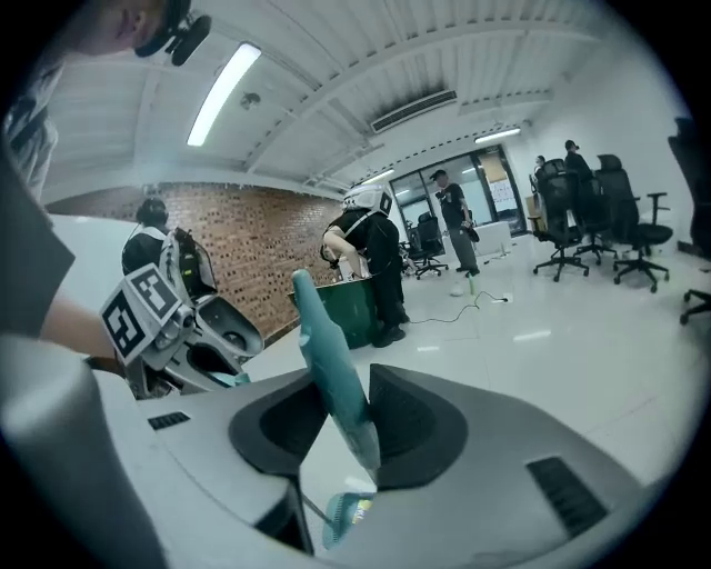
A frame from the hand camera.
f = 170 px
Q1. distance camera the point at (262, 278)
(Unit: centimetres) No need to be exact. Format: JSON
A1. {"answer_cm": 226}

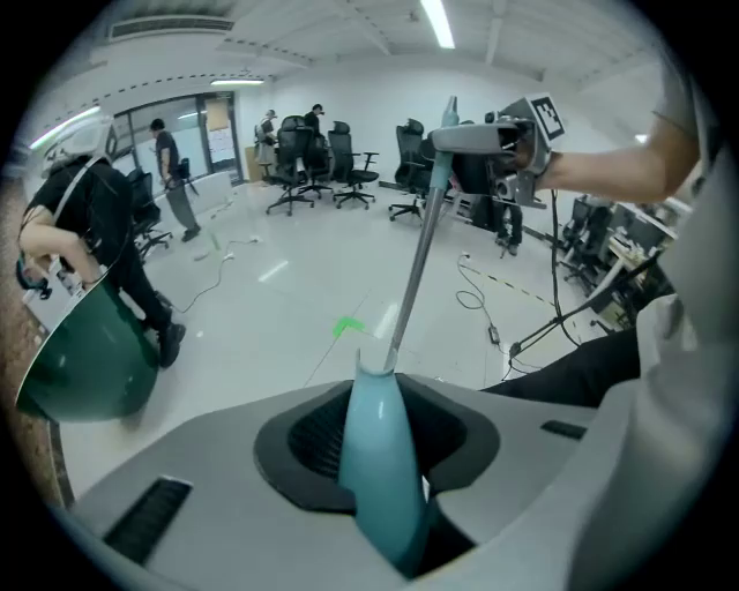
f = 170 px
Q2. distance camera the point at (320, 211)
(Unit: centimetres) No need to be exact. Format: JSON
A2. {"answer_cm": 208}

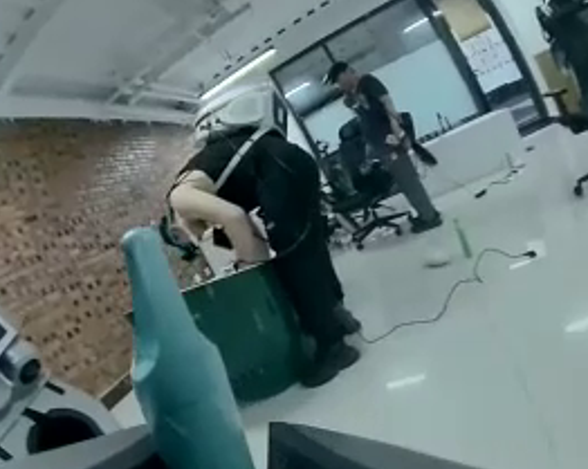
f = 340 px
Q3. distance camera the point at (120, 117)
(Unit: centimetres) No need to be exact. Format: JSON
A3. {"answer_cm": 337}

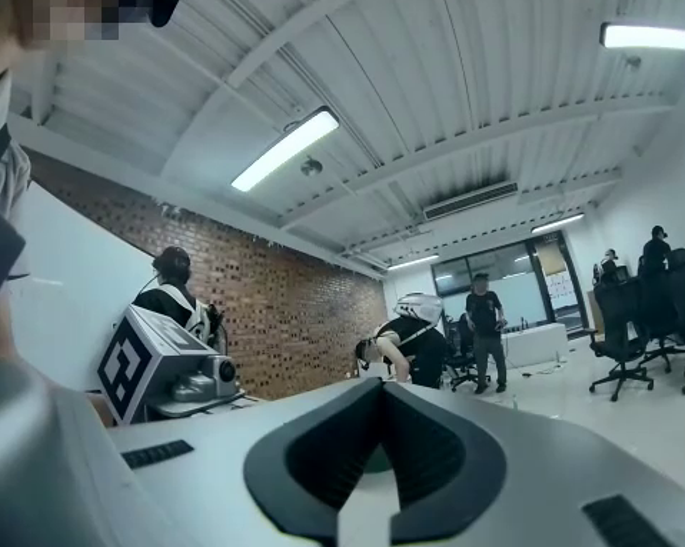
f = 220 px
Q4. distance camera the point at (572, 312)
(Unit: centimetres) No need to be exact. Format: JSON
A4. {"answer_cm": 310}

